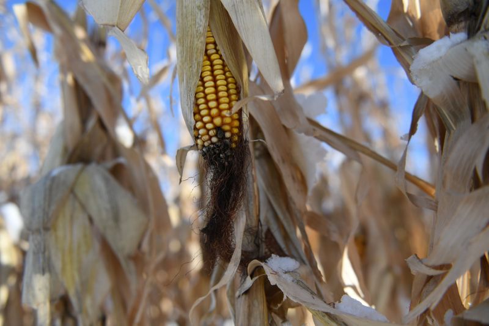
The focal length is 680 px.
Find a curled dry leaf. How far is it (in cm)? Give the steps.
Pixel: (308, 295)
Edges: (252, 261), (391, 323)
Span in the image = √((391 - 252)² + (323 - 261)²) = 152 px
Real span ≈ 14.5 cm
Depth = focal length × real span / span in the image = 680 × 14.5 / 152 = 64.9 cm
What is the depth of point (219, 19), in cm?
67.3
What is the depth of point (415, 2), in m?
0.76
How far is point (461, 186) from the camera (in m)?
0.62
